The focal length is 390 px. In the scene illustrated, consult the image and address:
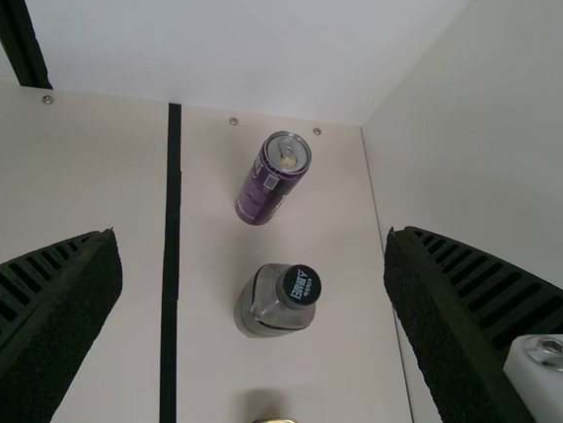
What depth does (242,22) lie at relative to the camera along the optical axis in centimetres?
46.3

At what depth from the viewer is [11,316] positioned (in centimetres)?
7.0

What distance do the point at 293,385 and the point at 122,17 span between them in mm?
481

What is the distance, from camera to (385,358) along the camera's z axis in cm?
52.9

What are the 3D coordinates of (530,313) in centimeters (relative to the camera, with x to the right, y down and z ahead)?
(4.7, 1.9, 7.2)

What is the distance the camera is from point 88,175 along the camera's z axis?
50.0 centimetres

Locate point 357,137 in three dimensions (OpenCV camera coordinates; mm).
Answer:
(131, -128, 672)

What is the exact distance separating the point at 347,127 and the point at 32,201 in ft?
1.59

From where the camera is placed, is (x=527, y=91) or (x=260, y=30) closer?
(x=527, y=91)

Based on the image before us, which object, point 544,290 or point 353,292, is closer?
point 544,290

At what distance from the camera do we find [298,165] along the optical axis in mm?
424

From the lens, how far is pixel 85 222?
476 mm

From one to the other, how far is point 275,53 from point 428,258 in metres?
0.48

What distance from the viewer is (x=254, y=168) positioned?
44.8 centimetres

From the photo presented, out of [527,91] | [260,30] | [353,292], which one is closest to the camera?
[527,91]

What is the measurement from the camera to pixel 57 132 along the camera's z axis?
510 millimetres

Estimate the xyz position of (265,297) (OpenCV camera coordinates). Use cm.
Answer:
(-1.5, 8.4, 37.8)

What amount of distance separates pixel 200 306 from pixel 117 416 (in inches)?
5.70

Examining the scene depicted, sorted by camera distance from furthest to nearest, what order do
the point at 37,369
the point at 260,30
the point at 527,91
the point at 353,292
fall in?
the point at 353,292 > the point at 260,30 > the point at 527,91 > the point at 37,369

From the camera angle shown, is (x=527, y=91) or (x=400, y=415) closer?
(x=527, y=91)

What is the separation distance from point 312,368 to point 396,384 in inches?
4.92

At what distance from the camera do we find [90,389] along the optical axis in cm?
40.9

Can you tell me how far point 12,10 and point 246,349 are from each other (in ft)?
1.53
